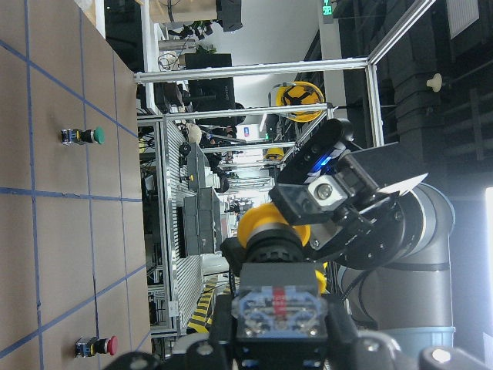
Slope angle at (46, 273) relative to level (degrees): 0
